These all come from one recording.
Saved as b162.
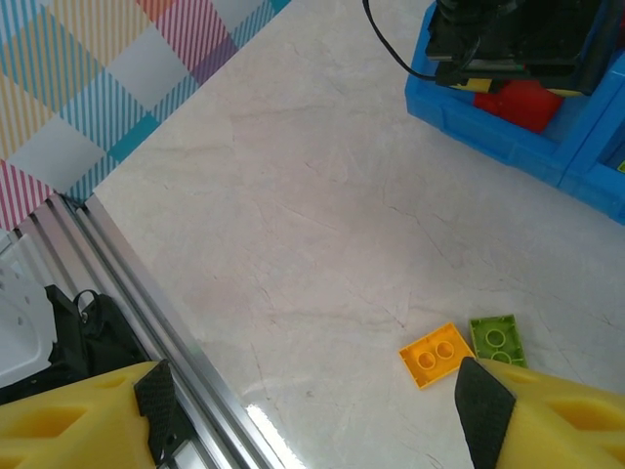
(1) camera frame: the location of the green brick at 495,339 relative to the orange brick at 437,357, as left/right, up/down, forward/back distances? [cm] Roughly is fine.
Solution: right 4 centimetres, then up 2 centimetres, then back 1 centimetre
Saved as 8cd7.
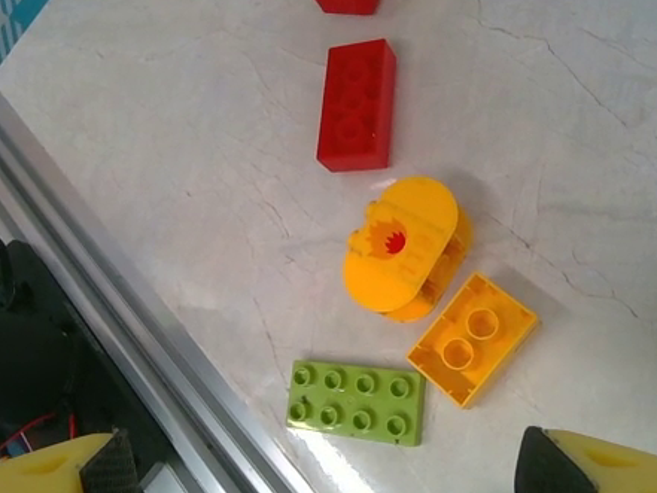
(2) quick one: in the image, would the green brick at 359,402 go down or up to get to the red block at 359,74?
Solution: up
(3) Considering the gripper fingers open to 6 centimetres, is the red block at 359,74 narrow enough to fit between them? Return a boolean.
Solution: true
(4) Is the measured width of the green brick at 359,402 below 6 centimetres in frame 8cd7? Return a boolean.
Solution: true
